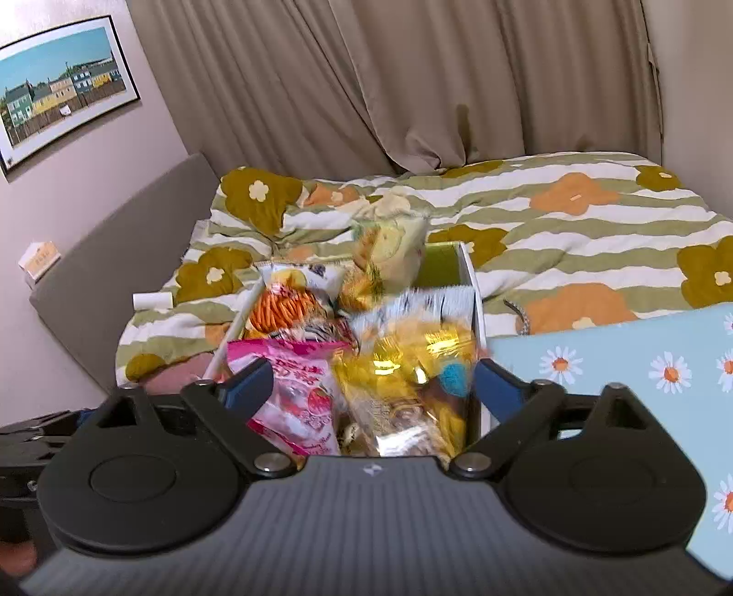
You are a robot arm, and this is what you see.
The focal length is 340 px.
In camera coordinates, the bed located at [572, 239] has a depth of 73.4 centimetres.
Of the pair the pink strawberry bag located at [298, 394] and the point at [509, 457], the one farther out is the pink strawberry bag located at [298, 394].
The point at [648, 157] lies at roughly 101.0 centimetres from the camera.
